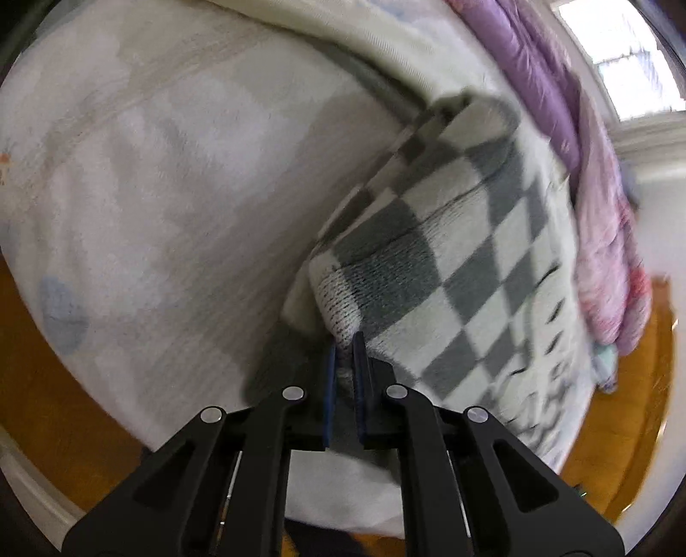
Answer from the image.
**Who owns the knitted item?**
I can't tell who owns it from the photo.

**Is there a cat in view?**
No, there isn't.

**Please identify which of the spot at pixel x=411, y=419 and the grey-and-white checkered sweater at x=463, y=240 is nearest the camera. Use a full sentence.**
Depth-wise, of the spot at pixel x=411, y=419 and the grey-and-white checkered sweater at x=463, y=240, the nearer is the spot at pixel x=411, y=419.

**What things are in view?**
Checkered knit, pale sheet, pink and purple fabric, wood, window, black gripper

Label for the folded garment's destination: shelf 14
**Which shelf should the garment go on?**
It should go on shelf 14.

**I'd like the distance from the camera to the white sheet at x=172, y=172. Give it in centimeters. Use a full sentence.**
Relative to the camera, the white sheet at x=172, y=172 sits at a depth of 14.1 cm.

